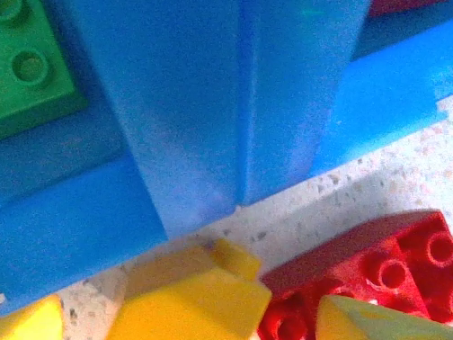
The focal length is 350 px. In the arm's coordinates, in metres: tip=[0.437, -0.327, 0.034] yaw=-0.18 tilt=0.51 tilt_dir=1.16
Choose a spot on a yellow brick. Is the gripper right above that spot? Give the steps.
Yellow brick: pixel (183, 325)
Spot straight below the gripper: (188, 313)
Gap right in the picture ≈ -0.002 m
Gap up in the picture ≈ 0.001 m
Picture right, in the arm's axes = (cos(yaw), sin(yaw)) = (cos(-0.18), sin(-0.18)) = (0.984, -0.179)
Picture up, in the arm's axes = (-sin(yaw), cos(yaw)) = (0.179, 0.984)
Move = gap right · picture right + gap up · picture up = -0.002 · (0.984, -0.179) + 0.001 · (0.179, 0.984) = (-0.002, 0.001) m
Target = tip + move = (0.437, -0.327) + (-0.002, 0.001) = (0.435, -0.326) m
Distance to move = √((-0.002)² + 0.001²) = 0.002 m
Lined up (within 0.02 m)? 0.002 < 0.02, so yes
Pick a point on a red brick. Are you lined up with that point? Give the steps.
Red brick: pixel (381, 267)
Spot straight below the gripper: (188, 313)
Gap right in the picture ≈ 0.053 m
Gap up in the picture ≈ 0.012 m
Picture right, in the arm's axes = (cos(yaw), sin(yaw)) = (cos(-0.18), sin(-0.18)) = (0.984, -0.179)
Picture up, in the arm's axes = (-sin(yaw), cos(yaw)) = (0.179, 0.984)
Move = gap right · picture right + gap up · picture up = 0.053 · (0.984, -0.179) + 0.012 · (0.179, 0.984) = (0.054, 0.002) m
Target = tip + move = (0.437, -0.327) + (0.054, 0.002) = (0.491, -0.325) m
Distance to move = √(0.054² + 0.002²) = 0.054 m
Lined up (within 0.02 m)? 0.054 ≥ 0.02, so no
